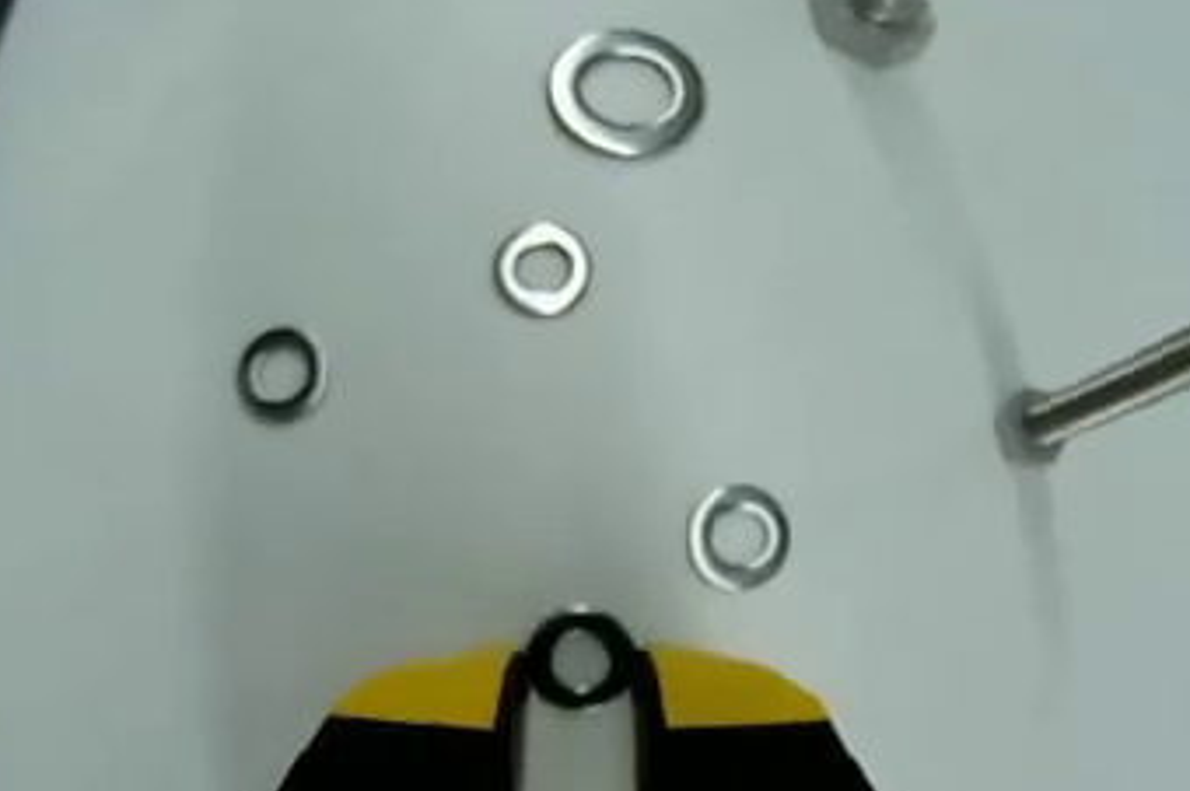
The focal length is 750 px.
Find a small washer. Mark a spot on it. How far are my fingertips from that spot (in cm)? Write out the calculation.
Where the fingertips would meet: at (566, 666), depth ≈ 12.5 cm
Small washer: at (614, 43), depth ≈ 16.7 cm
Ahead = object depth − fingertip depth = 16.7 − 12.5 = 4.2 cm
Right of the fingertips ≈ 1.3 cm
Down from the fingertips ≈ -12.9 cm
Total distance = √(ahead² + right² + down²) = √(4.2² + 1.3² + (-12.9)²) = 13.6 cm
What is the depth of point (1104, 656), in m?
0.116
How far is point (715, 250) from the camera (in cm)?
14.9
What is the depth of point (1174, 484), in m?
0.128
